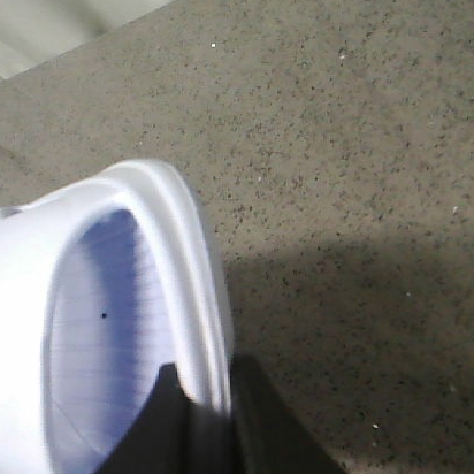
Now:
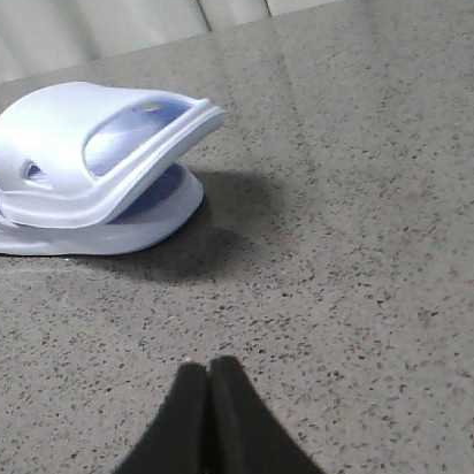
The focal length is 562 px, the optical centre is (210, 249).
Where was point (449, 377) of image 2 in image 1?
out of view
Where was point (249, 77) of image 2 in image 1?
[270, 74]
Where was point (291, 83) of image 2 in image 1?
[322, 89]
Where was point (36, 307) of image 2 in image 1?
hidden
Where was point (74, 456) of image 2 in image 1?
out of view
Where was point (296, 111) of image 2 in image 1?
[333, 145]
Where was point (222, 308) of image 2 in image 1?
out of view
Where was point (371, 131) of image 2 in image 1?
[429, 192]
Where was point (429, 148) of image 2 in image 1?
out of view
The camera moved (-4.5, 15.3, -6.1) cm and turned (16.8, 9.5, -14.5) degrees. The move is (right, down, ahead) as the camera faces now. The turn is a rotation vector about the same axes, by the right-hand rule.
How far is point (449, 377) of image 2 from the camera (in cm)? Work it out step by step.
In image 1: out of view, so can't triangulate
Depth ≈ 20.7 cm
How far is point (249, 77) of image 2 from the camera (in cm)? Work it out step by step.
In image 1: (270, 74)
Lens distortion: small
With the camera's turn undone = (270, 74) rotated by (-16.8, -9.5, 14.5) degrees = (196, 251)
Shift in y = 251 − 77 = 174 px
Pixels from centre = 251 − 249 = 2 px
Depth = (focal length × move down − pixels from centre × move ahead) / shift = (562 × 15.3 − 2 × (-6.1)) / 174 = (8598.6 − (-12.2)) / 174 = 8610.8 / 174 = 49.5 cm
